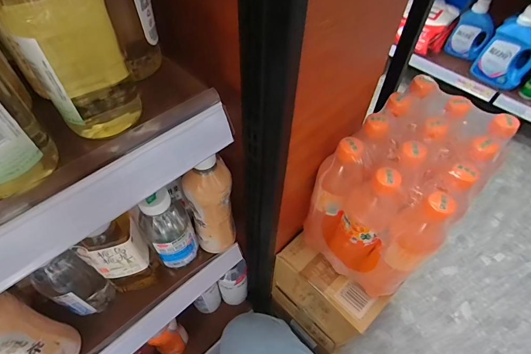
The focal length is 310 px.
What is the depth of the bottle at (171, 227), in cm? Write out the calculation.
Opposite edges: (148, 196), (191, 262)
Physical size ≈ 11.4 cm
Size in the image = √((191 - 148)² + (262 - 196)²) = 79 px
Depth = focal length · physical size / size in the image = 310 · 11.4 / 79 = 44.7 cm
